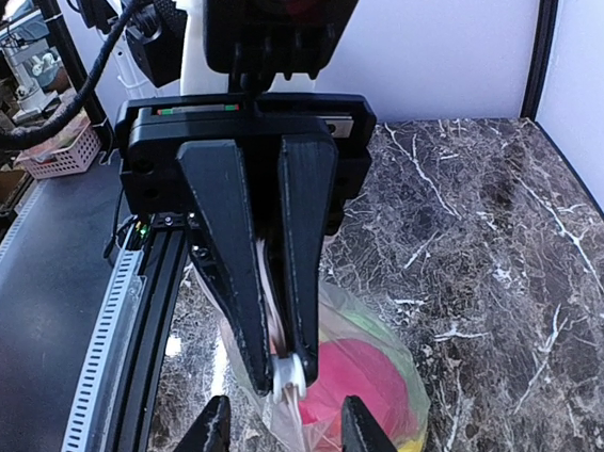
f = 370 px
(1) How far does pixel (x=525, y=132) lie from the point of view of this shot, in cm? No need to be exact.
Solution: 67 cm, roughly.
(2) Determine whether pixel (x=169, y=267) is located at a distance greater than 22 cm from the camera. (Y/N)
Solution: Y
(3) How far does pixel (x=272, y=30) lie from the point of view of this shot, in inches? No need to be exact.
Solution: Roughly 3 in from the viewpoint.
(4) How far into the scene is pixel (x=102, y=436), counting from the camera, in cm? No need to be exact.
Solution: 35 cm, roughly.
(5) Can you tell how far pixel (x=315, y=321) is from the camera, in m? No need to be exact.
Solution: It's about 0.11 m away.
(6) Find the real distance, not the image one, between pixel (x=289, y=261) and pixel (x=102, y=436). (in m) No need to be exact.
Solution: About 0.42 m.
